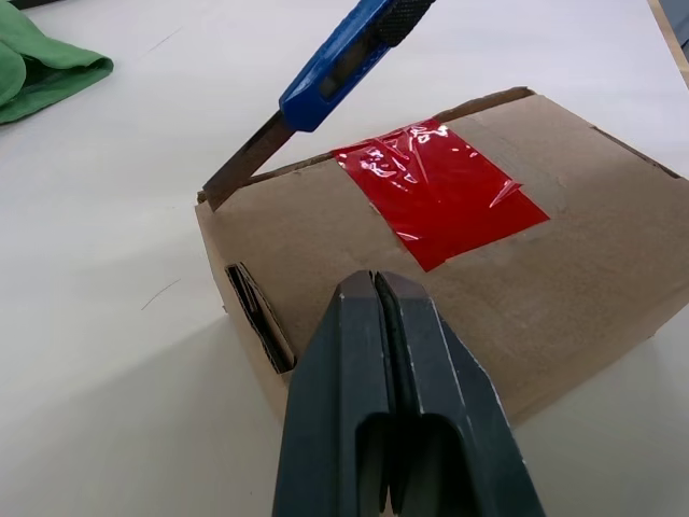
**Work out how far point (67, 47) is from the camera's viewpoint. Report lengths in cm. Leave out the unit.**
27.9

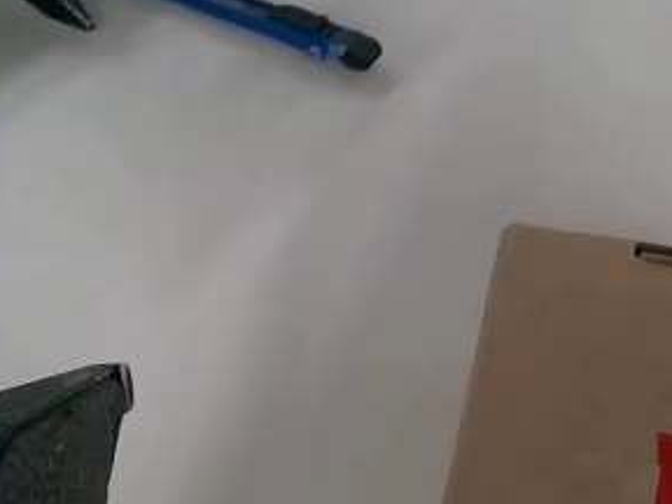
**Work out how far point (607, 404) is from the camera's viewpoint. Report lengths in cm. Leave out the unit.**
15.9

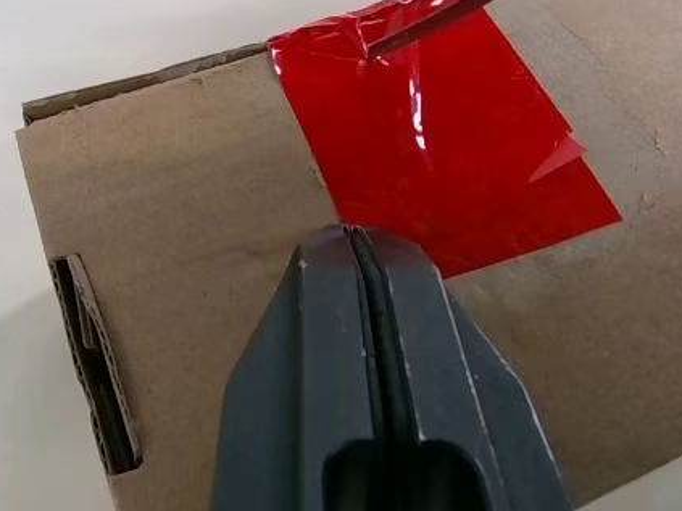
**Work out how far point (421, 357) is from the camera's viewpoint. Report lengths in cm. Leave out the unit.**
6.5

